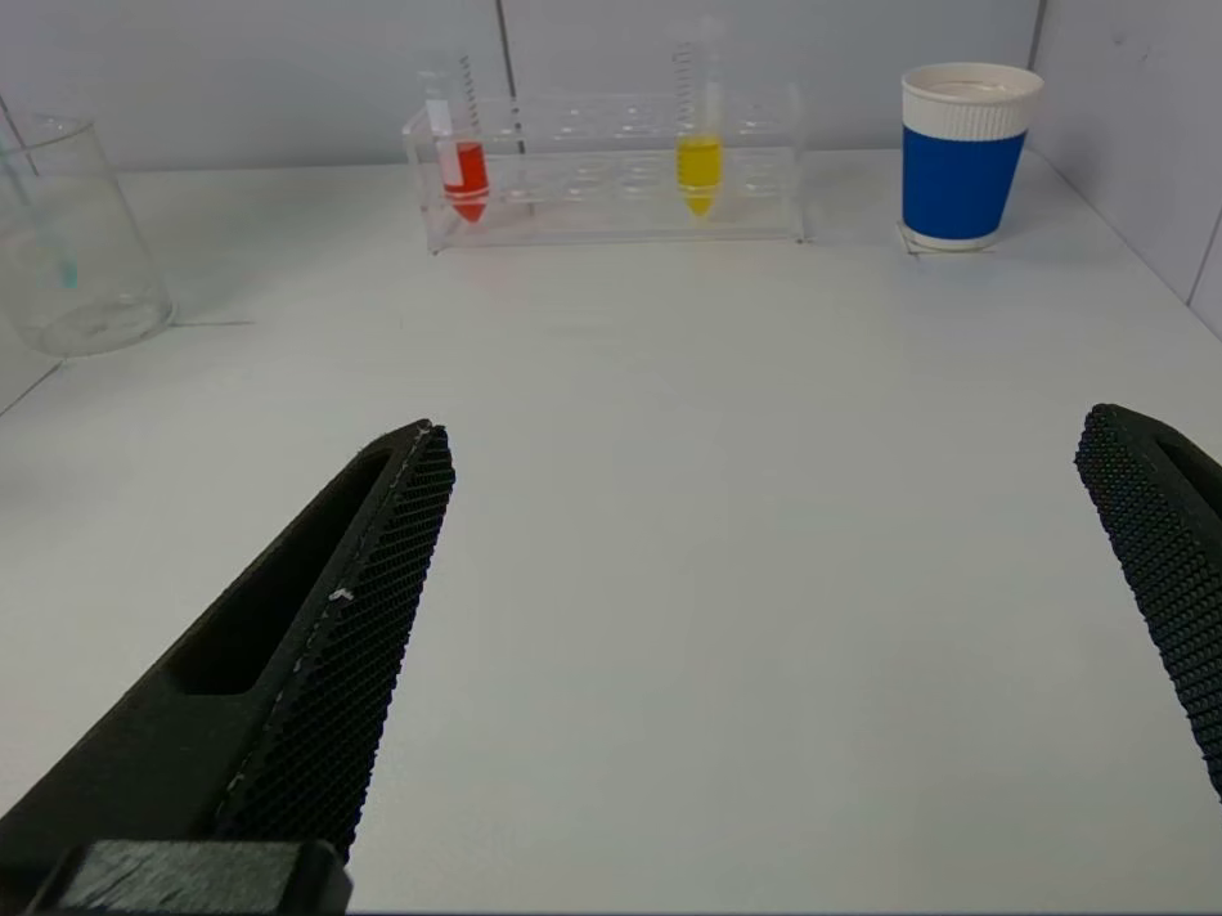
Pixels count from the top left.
Please report the distance between the lens and the blue paper cup located at (x=966, y=100).
about 0.44 metres
Estimate the actual length of the blue paper cup located at (x=966, y=100).
about 0.11 metres
For a two-finger grasp, how wide is the blue paper cup located at (x=966, y=100)?
about 0.06 metres
